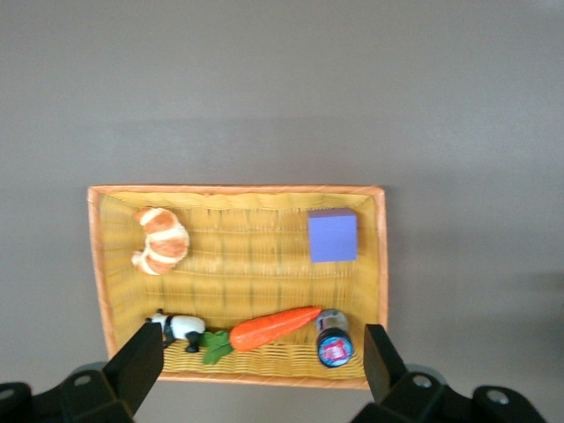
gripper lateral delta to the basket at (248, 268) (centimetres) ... left: 4.6
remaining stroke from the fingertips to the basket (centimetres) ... 35.3
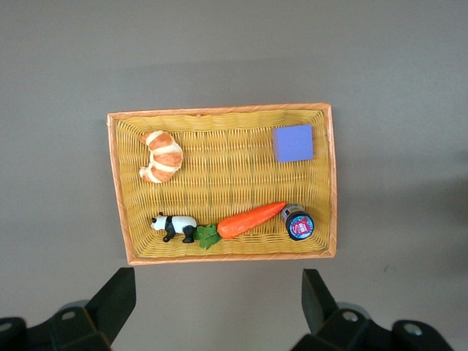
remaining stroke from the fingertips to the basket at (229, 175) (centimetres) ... 40.7
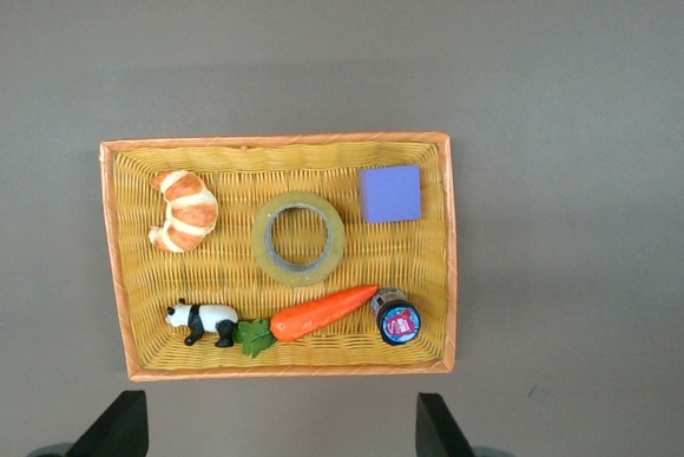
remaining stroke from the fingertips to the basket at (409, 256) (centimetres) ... 42.4
